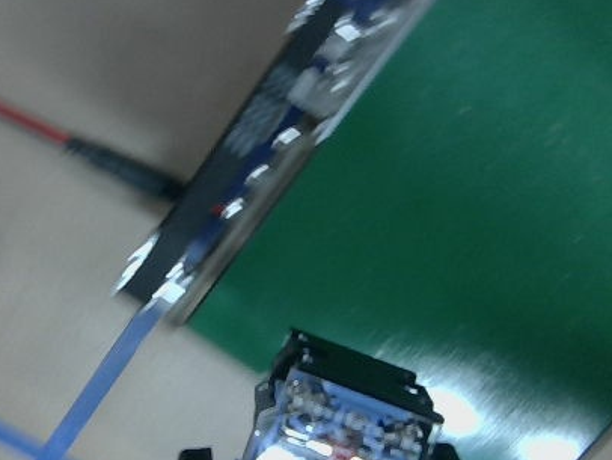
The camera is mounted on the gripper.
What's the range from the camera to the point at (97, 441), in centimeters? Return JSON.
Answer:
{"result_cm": 32.1}
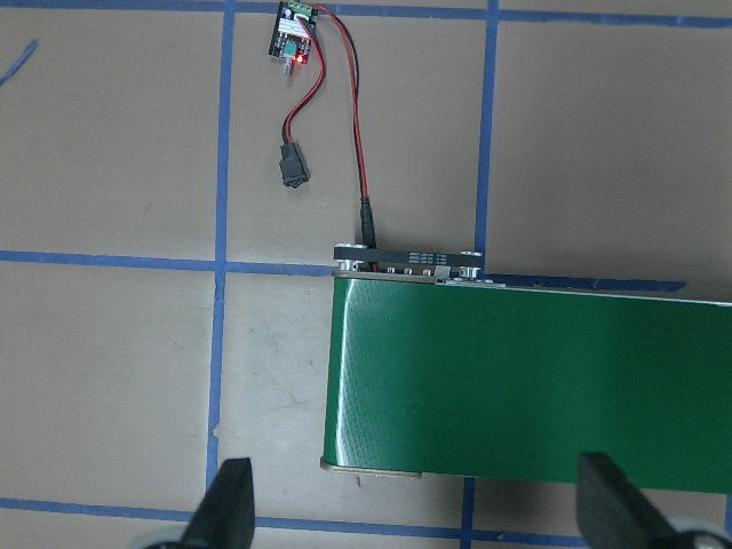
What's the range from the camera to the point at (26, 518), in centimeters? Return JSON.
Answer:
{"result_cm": 50.7}
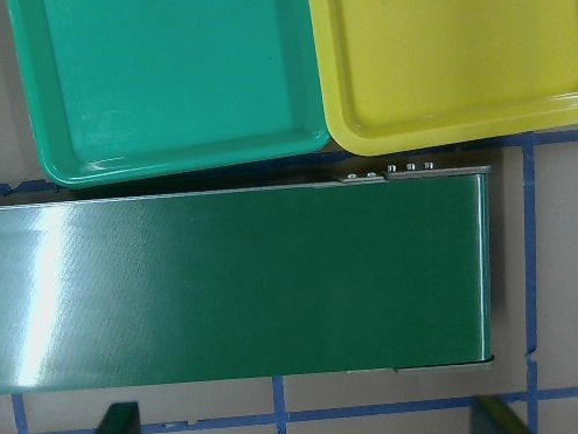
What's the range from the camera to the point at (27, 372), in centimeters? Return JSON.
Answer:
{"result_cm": 42.1}
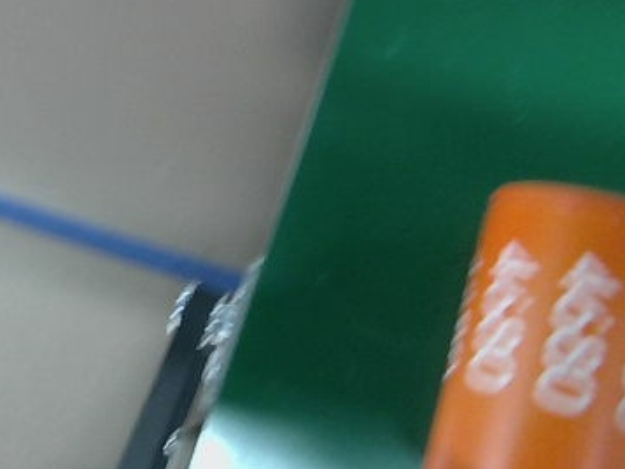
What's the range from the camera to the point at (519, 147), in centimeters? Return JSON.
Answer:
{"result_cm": 23.5}
